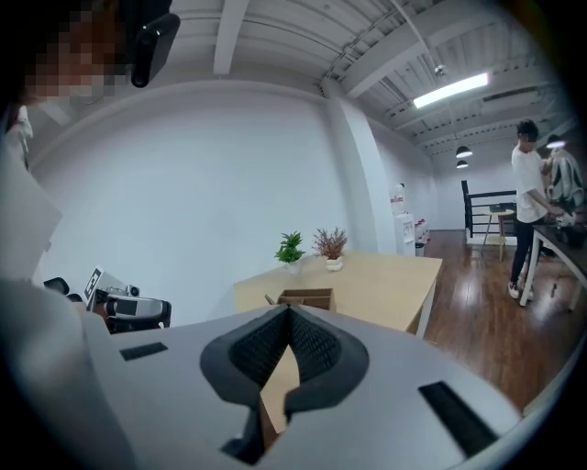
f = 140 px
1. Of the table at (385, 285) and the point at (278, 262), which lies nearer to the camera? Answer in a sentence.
Comparing the table at (385, 285) and the point at (278, 262), the smaller distance from the camera belongs to the table at (385, 285).
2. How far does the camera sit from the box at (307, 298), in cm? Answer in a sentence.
In camera coordinates, the box at (307, 298) has a depth of 43.0 cm.
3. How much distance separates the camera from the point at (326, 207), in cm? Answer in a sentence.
The camera is separated from the point at (326, 207) by 136.6 cm.
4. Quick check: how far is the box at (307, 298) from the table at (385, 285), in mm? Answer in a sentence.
In the real scene, the box at (307, 298) and the table at (385, 285) are separated by 380 mm, point to point.
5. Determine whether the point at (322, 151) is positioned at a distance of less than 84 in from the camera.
Yes
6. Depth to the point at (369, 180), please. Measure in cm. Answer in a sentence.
The point at (369, 180) appears at a camera distance of 133.4 cm.
